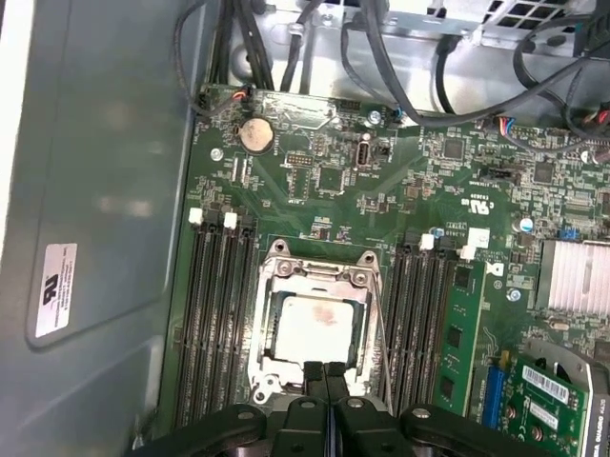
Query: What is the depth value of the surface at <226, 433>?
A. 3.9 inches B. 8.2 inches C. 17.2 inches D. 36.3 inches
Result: A
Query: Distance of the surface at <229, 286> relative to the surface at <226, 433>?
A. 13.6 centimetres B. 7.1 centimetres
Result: A
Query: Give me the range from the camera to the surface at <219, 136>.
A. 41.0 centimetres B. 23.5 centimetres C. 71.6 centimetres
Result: B
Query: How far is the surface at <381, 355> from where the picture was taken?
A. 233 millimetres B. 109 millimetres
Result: A
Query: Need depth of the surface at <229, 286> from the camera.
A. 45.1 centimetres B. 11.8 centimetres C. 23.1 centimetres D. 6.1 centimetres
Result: C
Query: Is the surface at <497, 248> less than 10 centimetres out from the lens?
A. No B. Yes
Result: A
